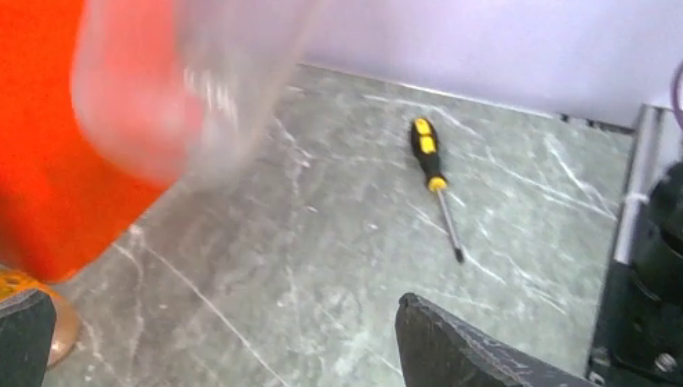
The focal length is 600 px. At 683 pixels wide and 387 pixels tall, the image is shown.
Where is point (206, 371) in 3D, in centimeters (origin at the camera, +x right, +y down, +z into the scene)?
(-11.4, 14.9, 48.3)

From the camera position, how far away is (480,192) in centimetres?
65.9

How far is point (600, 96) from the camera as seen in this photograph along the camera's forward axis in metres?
0.78

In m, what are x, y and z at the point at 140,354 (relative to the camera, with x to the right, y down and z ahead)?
(-0.175, 0.140, 0.490)

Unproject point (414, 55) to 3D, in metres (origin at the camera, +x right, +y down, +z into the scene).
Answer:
(0.094, -0.184, 0.846)

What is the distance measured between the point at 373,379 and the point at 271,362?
0.279 feet

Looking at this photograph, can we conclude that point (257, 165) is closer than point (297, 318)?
No

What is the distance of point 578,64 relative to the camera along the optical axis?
76.9 cm

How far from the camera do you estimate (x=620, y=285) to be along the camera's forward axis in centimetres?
55.7

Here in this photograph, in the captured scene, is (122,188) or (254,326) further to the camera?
(122,188)

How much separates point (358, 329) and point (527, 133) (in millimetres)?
348

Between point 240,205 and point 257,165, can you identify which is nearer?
point 240,205

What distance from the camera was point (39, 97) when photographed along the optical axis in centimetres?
43.9

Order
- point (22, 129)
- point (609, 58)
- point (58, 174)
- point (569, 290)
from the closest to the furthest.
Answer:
point (22, 129), point (58, 174), point (569, 290), point (609, 58)

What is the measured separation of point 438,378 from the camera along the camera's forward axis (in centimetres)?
11.9

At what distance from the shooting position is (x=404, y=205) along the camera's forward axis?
64.2 centimetres

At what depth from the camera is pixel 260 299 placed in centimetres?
54.2

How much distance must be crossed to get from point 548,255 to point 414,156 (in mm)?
177

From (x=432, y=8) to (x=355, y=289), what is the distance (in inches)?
16.19

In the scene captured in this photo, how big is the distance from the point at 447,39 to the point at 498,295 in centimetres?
38.6

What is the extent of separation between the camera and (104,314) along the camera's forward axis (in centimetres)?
52.0

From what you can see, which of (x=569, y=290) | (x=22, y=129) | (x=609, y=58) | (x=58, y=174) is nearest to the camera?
(x=22, y=129)

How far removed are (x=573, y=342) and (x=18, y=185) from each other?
1.569 ft
